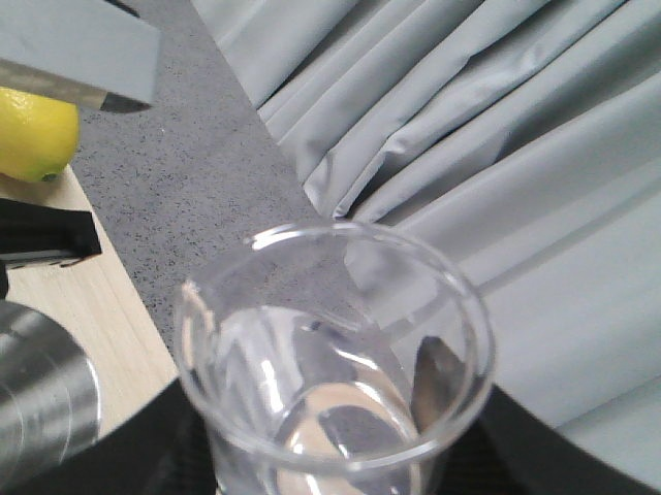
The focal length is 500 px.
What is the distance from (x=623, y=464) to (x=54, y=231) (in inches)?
23.64

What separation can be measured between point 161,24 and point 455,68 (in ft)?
1.144

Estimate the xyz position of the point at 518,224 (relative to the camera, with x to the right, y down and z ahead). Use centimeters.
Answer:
(21.0, -1.4, 57.7)

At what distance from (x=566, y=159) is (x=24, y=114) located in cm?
47.4

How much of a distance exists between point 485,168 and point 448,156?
0.150 feet

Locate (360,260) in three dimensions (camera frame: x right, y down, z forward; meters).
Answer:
(0.005, 0.004, 0.095)

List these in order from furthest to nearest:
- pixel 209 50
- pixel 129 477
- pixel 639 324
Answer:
pixel 209 50 > pixel 639 324 > pixel 129 477

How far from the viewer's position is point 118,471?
0.066 m

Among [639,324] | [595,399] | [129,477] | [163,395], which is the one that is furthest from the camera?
[595,399]

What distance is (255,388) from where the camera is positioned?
0.089m

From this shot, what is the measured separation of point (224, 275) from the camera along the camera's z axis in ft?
0.279

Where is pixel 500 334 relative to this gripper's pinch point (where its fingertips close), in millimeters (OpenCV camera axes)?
(196, 84, 483)

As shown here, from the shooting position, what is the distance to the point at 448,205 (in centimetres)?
57.0

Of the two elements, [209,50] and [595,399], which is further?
[209,50]

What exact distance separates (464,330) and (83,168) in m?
0.376

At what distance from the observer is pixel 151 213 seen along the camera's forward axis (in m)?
0.421

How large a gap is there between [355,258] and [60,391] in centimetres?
8.2

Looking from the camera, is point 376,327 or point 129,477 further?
point 376,327

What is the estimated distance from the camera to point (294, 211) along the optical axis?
609mm

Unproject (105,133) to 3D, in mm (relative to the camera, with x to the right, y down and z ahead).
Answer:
(-192, -87, 429)

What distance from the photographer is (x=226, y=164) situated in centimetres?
55.0

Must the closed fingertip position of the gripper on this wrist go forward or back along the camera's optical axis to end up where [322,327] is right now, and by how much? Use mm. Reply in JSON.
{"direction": "back", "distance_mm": 19}

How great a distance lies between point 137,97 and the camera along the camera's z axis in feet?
0.432

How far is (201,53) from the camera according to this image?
25.46 inches

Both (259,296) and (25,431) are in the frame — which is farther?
(25,431)

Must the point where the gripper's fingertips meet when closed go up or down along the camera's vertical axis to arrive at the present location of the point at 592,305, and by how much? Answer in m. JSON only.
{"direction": "down", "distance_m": 0.042}

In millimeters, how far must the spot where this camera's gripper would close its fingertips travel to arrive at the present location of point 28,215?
128
